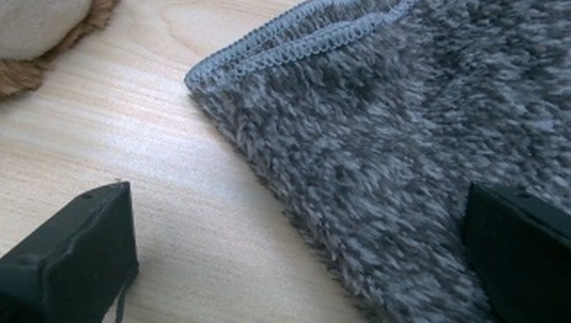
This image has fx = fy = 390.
How far away does the grey cloth at pixel (436,120) sit from the point where this was shot? [centimetres] Round it.
Answer: It's 11 centimeters away.
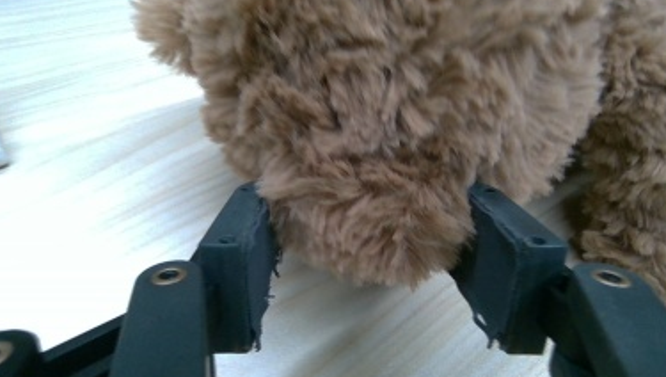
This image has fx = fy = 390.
How far away does the spot at (652,96) sit from the point where this was shot? [centimetres] Round it.
Answer: It's 12 centimeters away.
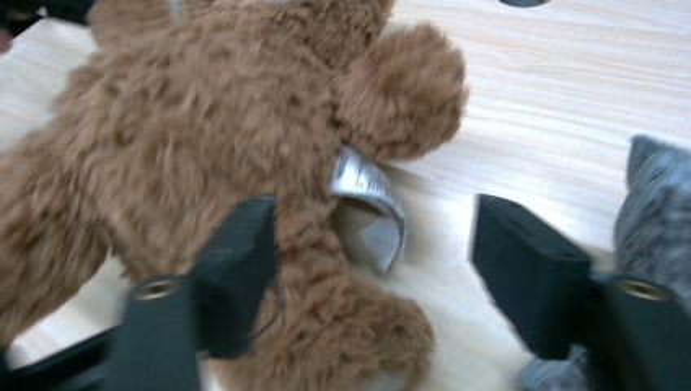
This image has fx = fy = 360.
How far away does the bear at pixel (204,147) sit from the point where this was shot? [centimetres] Round it.
Answer: It's 16 centimeters away.
